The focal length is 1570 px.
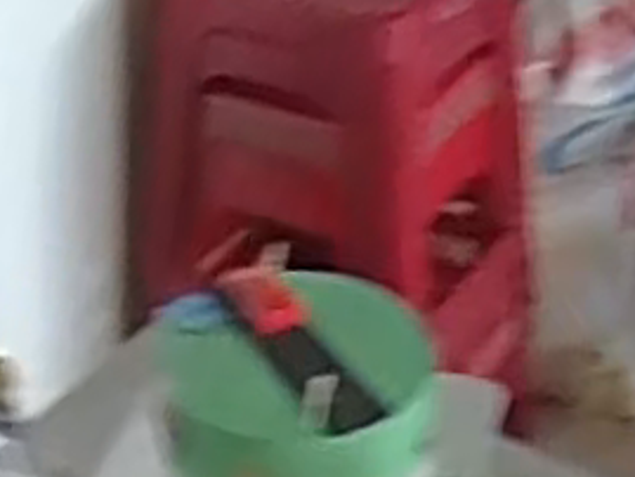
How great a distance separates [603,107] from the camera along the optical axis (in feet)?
6.32

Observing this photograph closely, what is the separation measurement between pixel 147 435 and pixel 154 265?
2.292ft

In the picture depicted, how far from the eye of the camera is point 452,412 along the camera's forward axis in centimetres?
123.8

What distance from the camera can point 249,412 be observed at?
1.06 m

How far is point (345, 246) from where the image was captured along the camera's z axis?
180.7 centimetres

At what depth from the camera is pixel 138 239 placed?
5.757 ft

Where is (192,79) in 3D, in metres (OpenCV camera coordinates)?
(-0.124, -0.158, 1.547)

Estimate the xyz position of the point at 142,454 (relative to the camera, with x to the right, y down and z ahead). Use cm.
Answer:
(-12.2, 15.1, 109.5)

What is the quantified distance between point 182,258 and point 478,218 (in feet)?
1.18

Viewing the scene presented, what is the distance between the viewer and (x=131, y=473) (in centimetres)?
110.0

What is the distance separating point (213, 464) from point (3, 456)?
6.82 inches

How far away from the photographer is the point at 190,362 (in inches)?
43.60

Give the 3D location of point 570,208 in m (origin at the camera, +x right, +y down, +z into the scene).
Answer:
(0.320, -0.038, 2.015)

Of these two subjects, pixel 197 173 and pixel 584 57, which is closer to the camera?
pixel 197 173

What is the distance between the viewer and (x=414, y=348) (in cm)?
125.4

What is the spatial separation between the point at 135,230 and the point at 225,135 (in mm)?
196

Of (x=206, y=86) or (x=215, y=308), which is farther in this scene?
(x=206, y=86)

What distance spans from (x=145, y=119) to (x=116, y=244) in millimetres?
210

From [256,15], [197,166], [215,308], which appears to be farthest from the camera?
[197,166]

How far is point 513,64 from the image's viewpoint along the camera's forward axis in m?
1.74

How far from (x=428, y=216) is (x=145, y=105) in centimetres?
39.6

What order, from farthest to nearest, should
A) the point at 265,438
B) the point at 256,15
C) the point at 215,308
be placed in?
the point at 256,15, the point at 215,308, the point at 265,438

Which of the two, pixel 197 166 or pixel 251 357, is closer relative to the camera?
pixel 251 357
